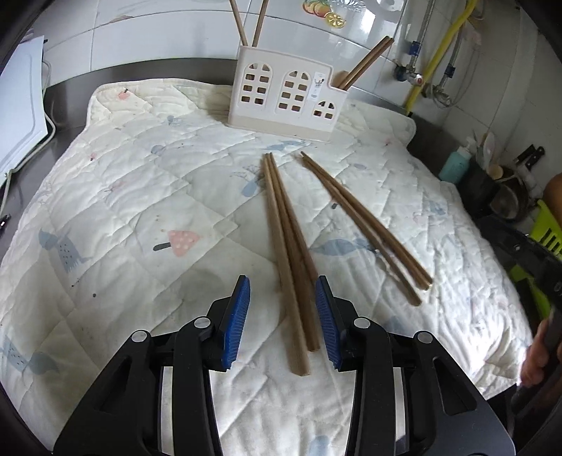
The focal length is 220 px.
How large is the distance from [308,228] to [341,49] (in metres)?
0.417

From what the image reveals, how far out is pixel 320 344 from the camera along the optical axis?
0.127 m

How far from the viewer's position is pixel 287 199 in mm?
215

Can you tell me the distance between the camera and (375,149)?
0.429 meters

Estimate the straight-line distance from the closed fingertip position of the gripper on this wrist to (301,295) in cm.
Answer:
2.8

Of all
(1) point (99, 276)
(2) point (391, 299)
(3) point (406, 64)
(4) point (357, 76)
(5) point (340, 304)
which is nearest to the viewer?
(5) point (340, 304)

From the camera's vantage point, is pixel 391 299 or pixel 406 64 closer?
pixel 391 299

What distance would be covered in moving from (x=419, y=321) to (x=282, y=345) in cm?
12.7

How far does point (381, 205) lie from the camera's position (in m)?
0.267

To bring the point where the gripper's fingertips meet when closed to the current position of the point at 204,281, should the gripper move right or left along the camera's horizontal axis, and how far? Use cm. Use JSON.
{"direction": "left", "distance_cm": 5.4}

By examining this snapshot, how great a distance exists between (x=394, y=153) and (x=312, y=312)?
473 mm

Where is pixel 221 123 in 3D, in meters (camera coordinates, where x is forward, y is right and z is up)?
(0.335, -0.107, 0.180)

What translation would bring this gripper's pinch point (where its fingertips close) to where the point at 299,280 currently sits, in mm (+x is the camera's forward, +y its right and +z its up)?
(27, 13, -5)

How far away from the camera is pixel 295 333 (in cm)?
12.9

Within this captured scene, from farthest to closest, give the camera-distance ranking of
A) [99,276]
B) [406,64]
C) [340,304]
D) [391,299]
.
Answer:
[406,64], [391,299], [99,276], [340,304]

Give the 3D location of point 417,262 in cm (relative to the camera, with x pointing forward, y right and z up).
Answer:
(19.5, 14.1, -3.8)

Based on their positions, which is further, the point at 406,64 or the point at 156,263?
the point at 406,64

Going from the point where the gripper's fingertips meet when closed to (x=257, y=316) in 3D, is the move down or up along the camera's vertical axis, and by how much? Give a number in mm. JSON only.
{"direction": "down", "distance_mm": 24}

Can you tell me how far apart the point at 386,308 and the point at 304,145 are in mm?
276

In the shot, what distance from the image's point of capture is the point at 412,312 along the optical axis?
0.520 feet

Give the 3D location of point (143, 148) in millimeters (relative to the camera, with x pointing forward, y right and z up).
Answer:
(233, -188, 105)

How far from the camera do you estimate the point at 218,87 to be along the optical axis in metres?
0.313

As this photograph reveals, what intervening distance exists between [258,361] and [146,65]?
0.481 m

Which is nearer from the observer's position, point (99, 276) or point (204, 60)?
point (99, 276)

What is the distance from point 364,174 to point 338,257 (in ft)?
0.618

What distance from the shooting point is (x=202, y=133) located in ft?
0.954

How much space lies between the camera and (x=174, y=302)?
123 mm
